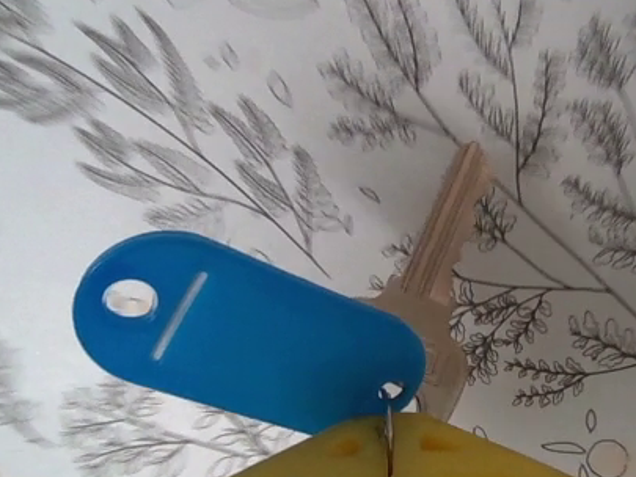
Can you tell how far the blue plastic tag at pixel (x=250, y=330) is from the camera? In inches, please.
Around 3.5 in.
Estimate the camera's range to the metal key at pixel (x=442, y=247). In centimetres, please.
Around 13.0 cm.
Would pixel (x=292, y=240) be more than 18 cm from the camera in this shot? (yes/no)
No.
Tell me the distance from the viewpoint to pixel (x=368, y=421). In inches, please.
Around 3.4 in.
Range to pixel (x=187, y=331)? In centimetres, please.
Around 8.8 cm.
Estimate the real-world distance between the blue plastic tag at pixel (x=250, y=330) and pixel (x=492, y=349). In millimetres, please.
Around 64 mm.
